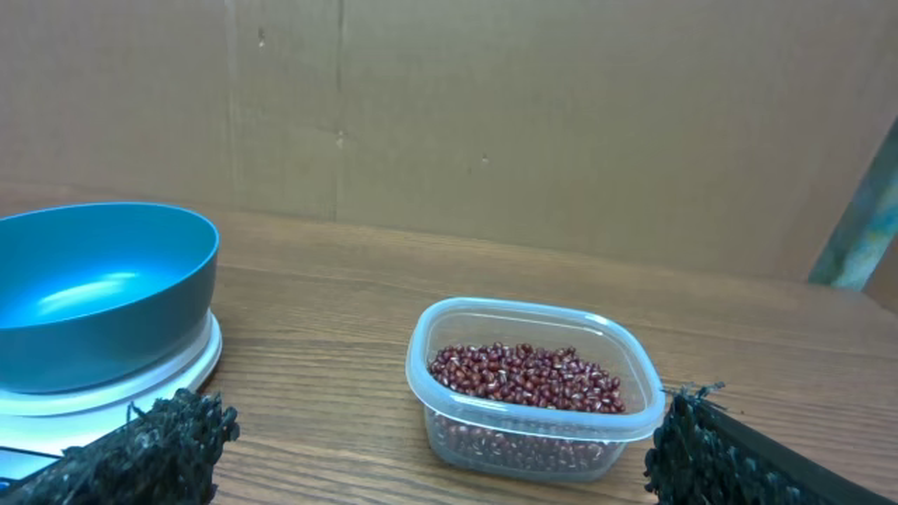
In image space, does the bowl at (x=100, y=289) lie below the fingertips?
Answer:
No
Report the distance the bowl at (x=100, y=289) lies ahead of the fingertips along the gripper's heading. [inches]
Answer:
9.4 inches
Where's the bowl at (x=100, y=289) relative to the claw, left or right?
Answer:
Left
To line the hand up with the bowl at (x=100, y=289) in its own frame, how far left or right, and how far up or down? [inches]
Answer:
Left: 10.8 inches, then down: 4.1 inches
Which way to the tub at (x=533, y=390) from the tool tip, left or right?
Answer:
Right
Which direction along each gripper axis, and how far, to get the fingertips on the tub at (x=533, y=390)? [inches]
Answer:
Right: 2.2 inches, then down: 5.3 inches, then forward: 6.3 inches
